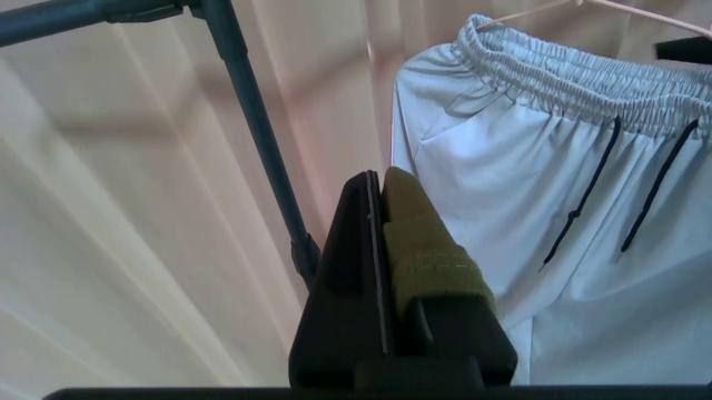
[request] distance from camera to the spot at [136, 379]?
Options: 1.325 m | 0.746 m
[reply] 0.746 m
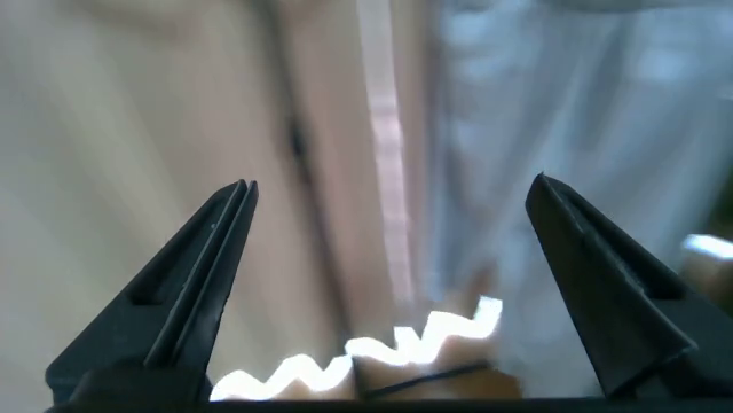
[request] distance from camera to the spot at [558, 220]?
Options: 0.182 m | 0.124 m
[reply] 0.124 m
